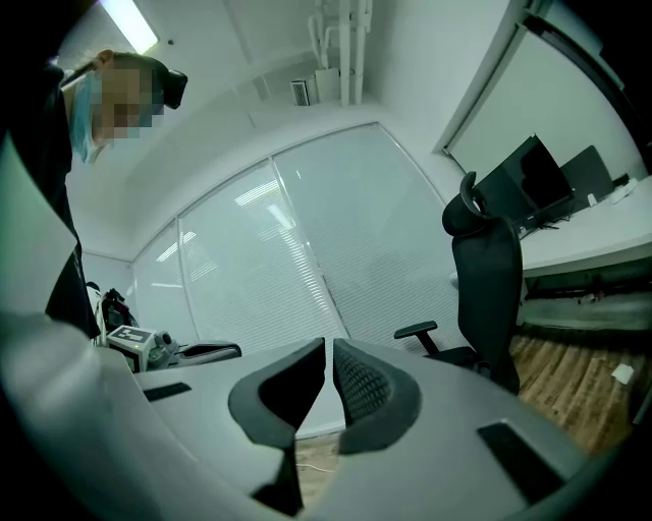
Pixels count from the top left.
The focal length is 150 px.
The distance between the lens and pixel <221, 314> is 1117 millimetres.
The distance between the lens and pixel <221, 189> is 1369 millimetres.
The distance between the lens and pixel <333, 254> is 1136 millimetres.
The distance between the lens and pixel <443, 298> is 1006 millimetres.
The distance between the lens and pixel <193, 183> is 1416 millimetres.
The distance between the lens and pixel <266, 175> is 1339 millimetres.
